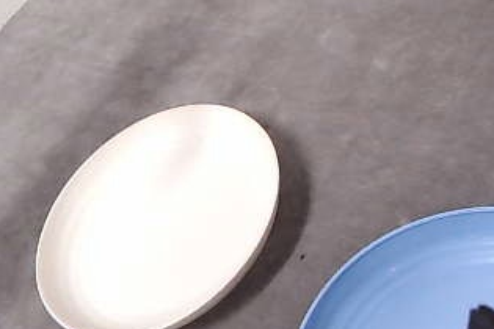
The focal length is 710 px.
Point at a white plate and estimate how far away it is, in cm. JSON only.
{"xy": [154, 229], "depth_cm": 51.9}
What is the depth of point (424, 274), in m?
0.391
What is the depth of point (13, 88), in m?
0.754
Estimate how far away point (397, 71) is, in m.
0.508
